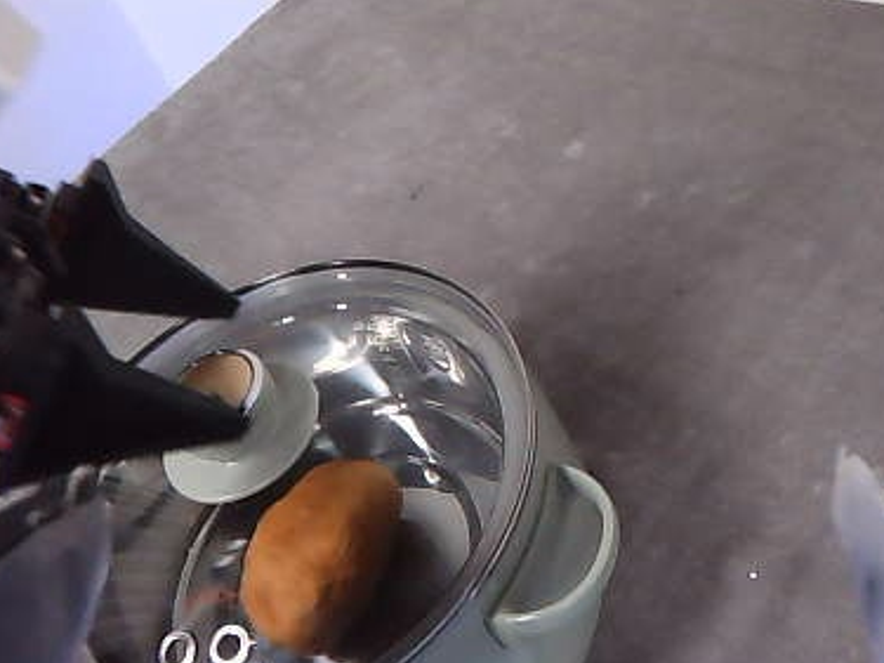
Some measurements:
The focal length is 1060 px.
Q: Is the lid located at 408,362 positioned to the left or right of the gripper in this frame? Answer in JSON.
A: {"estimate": "left"}
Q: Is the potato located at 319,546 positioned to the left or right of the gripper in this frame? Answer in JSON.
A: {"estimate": "left"}
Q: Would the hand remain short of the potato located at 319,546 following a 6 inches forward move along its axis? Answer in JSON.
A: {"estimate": true}
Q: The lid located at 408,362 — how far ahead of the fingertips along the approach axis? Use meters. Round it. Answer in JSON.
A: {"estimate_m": 0.37}
